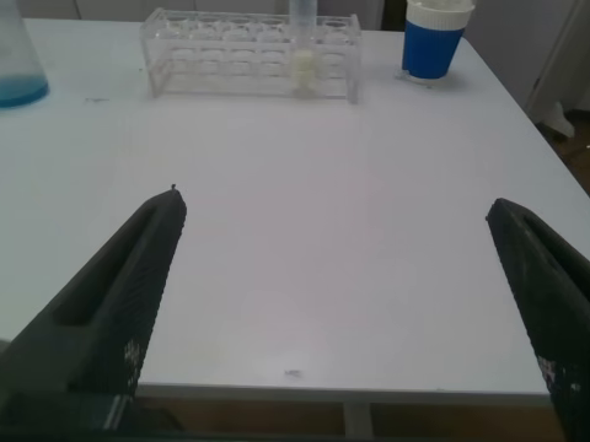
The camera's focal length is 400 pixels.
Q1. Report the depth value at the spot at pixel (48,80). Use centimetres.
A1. 49.3 cm.

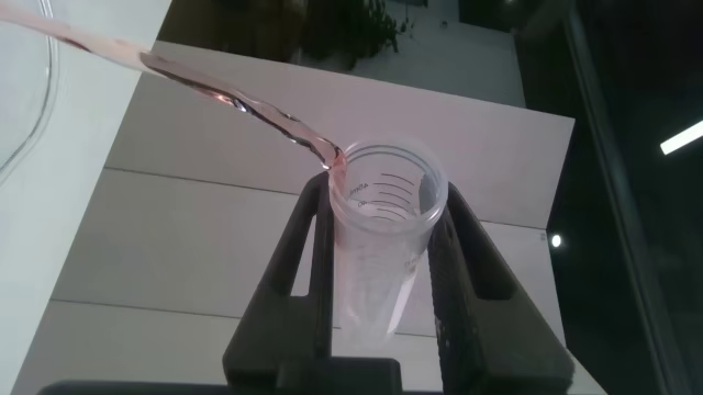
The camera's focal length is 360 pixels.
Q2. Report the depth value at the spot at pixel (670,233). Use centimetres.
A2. 261.9 cm.

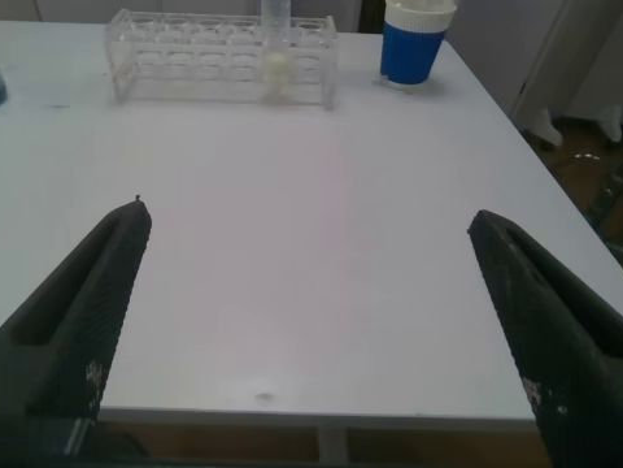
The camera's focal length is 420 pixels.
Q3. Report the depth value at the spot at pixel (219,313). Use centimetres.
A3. 26.5 cm.

